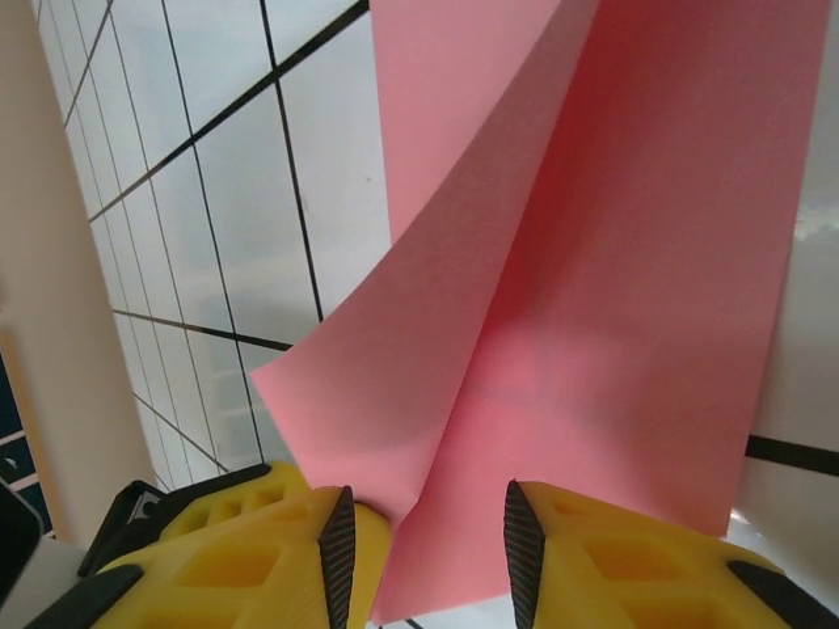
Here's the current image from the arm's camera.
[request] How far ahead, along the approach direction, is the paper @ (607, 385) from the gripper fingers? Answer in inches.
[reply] About 0.7 inches along the axis.
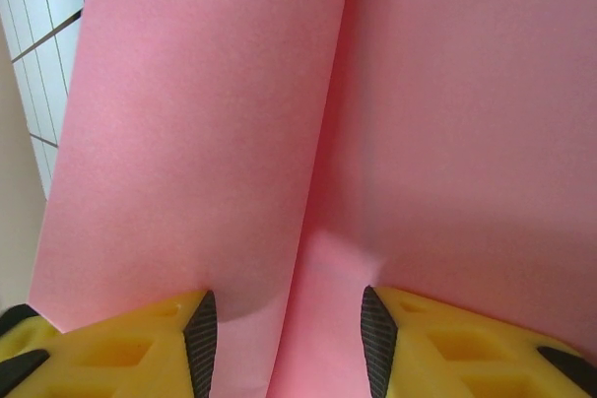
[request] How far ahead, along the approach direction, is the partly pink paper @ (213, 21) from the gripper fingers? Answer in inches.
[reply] About 0.5 inches along the axis.
